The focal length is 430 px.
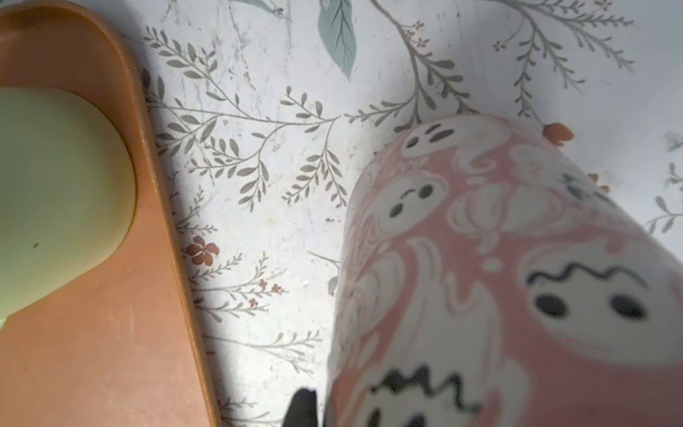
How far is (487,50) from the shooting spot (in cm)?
16.8

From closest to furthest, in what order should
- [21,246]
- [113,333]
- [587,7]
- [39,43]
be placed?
[21,246]
[587,7]
[39,43]
[113,333]

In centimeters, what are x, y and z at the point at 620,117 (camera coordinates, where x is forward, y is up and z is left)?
(16.9, 3.6, -11.2)

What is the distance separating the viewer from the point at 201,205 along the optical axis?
0.648ft

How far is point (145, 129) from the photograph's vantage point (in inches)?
7.01

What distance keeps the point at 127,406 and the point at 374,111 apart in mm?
182

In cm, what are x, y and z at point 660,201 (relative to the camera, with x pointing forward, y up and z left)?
(17.5, 0.5, -13.0)

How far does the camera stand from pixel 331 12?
171 millimetres

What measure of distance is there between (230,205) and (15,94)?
3.54 inches

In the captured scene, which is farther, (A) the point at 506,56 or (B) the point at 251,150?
(B) the point at 251,150

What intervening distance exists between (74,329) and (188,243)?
0.07 m

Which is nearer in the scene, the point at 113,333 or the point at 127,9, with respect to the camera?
the point at 127,9

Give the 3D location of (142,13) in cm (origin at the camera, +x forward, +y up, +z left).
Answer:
(17.9, 8.1, 8.7)

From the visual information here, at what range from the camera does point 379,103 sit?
0.583ft

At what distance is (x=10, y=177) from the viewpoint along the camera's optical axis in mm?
135

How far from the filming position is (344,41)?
0.568 feet

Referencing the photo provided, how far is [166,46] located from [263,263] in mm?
99

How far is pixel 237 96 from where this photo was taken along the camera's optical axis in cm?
18.3

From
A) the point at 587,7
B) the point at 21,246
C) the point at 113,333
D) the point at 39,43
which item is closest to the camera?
the point at 21,246

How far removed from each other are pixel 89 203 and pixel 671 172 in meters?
0.23

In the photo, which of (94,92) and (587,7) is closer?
(587,7)

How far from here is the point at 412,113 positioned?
177 millimetres

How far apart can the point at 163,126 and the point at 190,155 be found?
0.02 m
